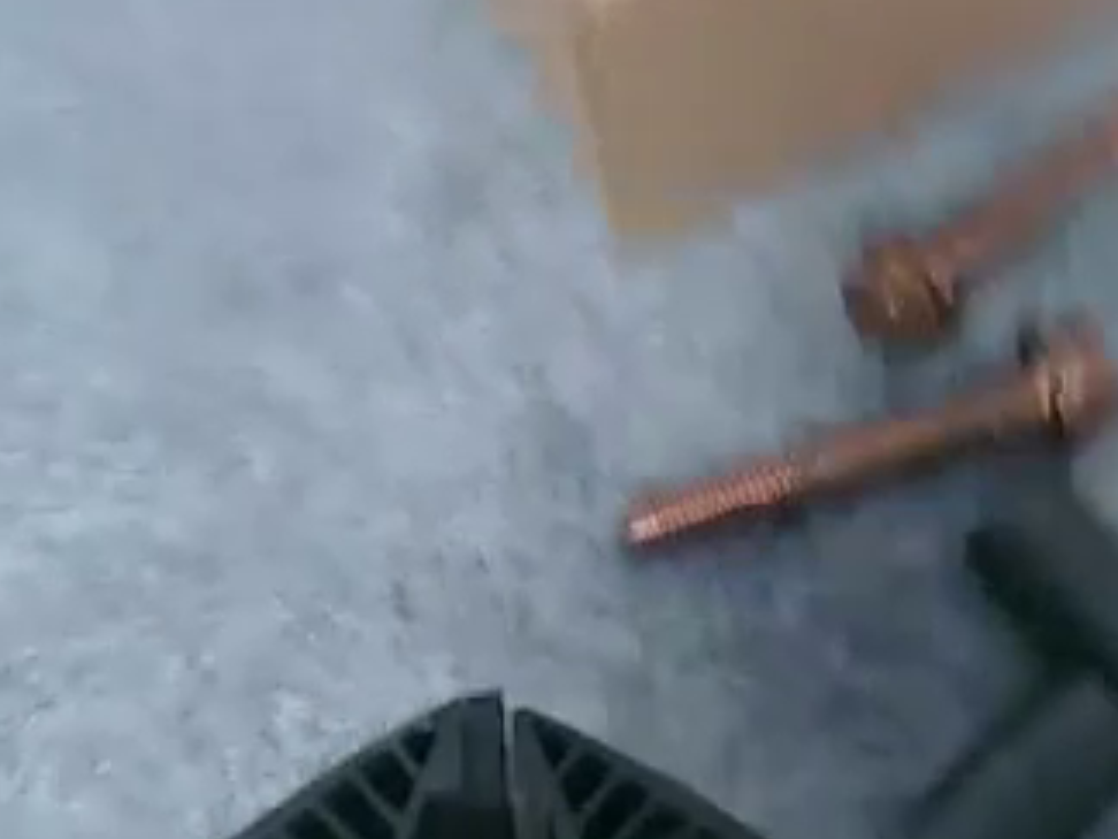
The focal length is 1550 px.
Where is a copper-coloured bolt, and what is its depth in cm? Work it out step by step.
Position in the image: (1057, 391)
Edges: (629, 514), (1111, 369)
Apparent span = sqrt((1111 - 629)^2 + (514 - 369)^2) = 503 px
Physical span: about 7.4 cm
Distance from the camera = focal length * physical span / apparent span = 1550 * 7.4 / 503 = 22.8 cm
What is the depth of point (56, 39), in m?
0.294
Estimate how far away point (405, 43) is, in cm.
28.4
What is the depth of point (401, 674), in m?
0.238
